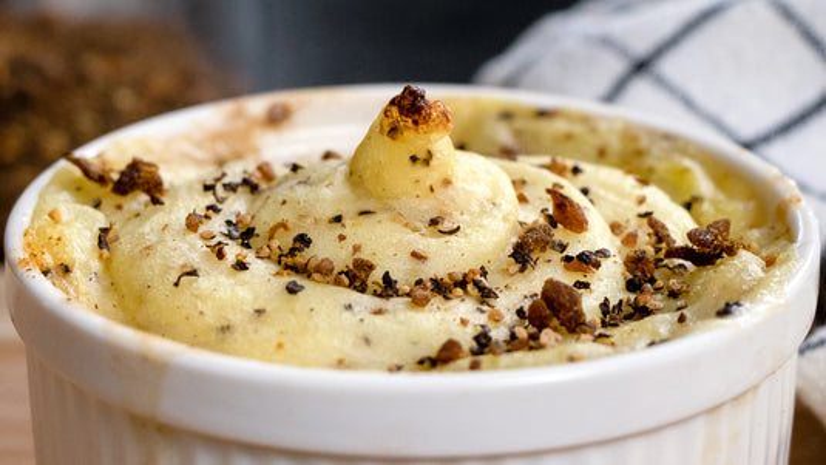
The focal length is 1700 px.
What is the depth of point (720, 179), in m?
0.239
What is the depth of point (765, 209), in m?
0.228
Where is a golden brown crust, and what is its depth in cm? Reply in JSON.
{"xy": [416, 115], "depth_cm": 20.8}
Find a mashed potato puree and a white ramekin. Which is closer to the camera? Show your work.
Mashed potato puree: at (414, 241), depth ≈ 20.7 cm
White ramekin: at (408, 413), depth ≈ 17.9 cm
Compare the depths: 17.9 < 20.7
Answer: white ramekin
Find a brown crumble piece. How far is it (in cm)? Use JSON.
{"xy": [707, 244], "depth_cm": 20.8}
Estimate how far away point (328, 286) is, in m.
0.200
